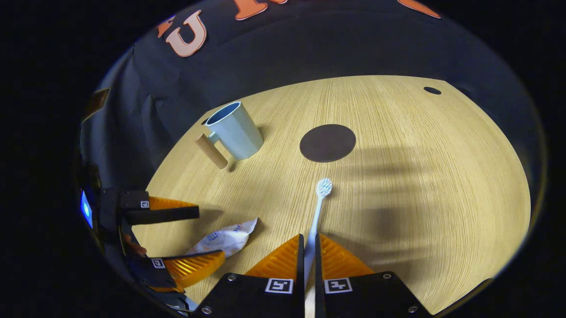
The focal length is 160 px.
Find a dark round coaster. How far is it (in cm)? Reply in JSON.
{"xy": [328, 142], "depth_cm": 23.2}
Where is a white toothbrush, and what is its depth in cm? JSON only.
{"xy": [323, 186], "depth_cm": 17.6}
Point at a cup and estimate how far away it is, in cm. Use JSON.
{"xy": [232, 126], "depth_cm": 21.2}
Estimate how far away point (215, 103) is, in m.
0.574
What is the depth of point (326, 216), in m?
0.163
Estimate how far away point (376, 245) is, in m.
0.127
